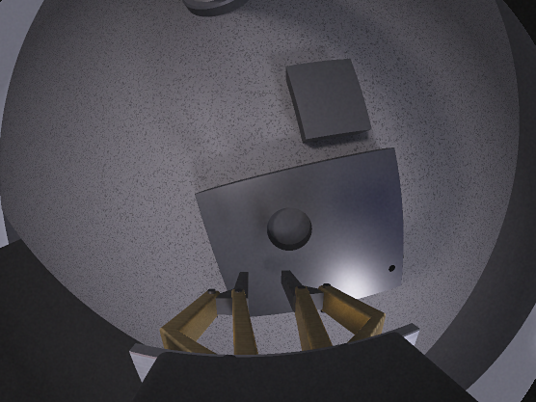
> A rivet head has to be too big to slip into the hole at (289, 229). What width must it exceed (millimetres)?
40 mm
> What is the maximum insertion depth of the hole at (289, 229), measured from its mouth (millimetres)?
15 mm
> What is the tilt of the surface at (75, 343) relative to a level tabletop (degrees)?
90°
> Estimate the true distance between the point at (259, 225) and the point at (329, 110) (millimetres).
116 mm
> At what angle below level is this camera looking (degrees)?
78°
